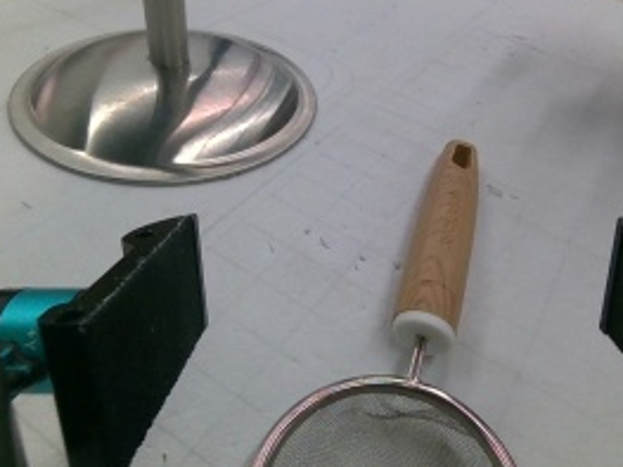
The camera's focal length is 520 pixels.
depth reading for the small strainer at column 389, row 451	150 mm.
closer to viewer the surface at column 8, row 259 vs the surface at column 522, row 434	The surface at column 522, row 434.
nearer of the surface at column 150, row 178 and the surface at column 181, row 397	The surface at column 181, row 397.
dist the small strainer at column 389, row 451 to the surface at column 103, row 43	260 mm.
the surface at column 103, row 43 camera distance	292 mm.
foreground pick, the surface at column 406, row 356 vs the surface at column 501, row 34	The surface at column 406, row 356.
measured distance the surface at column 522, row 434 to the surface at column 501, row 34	323 mm.
